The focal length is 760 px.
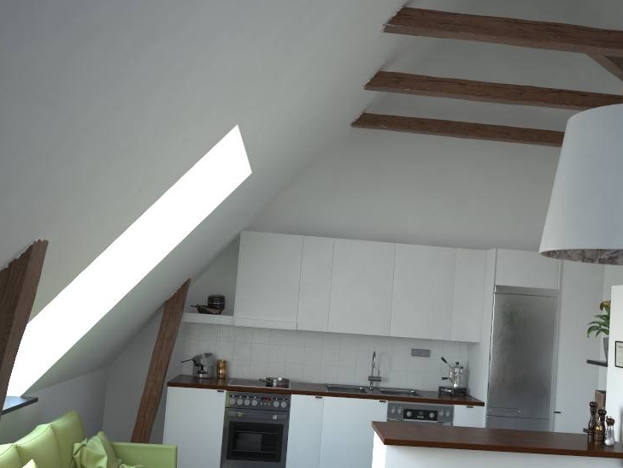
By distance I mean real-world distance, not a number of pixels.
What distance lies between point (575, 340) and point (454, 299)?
1.20 meters

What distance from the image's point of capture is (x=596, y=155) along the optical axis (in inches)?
101

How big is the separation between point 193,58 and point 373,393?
4.88 m

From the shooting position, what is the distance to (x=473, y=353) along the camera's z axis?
7543mm

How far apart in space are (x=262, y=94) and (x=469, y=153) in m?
4.51

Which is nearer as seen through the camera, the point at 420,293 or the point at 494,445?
the point at 494,445

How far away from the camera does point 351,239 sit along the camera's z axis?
24.0 ft

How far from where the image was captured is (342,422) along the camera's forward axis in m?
6.89

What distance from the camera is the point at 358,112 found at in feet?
23.8

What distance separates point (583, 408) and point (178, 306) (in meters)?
3.91

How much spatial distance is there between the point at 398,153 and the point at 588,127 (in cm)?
529

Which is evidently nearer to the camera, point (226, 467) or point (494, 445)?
point (494, 445)

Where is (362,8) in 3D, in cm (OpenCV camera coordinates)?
(27, -119, 405)

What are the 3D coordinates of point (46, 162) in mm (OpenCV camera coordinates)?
(-813, -217, 2400)

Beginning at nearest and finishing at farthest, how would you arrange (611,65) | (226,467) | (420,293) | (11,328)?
(11,328) → (611,65) → (226,467) → (420,293)

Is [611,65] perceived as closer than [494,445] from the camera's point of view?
No

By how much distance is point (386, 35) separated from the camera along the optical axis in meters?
5.22

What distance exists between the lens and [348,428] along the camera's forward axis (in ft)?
22.6

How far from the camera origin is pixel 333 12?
3646mm

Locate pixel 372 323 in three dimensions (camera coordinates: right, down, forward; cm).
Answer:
(59, 87, 726)

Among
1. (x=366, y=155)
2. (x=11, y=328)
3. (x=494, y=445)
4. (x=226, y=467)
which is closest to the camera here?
(x=11, y=328)

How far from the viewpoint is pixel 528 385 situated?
22.7ft

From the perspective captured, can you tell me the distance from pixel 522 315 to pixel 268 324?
7.87 ft
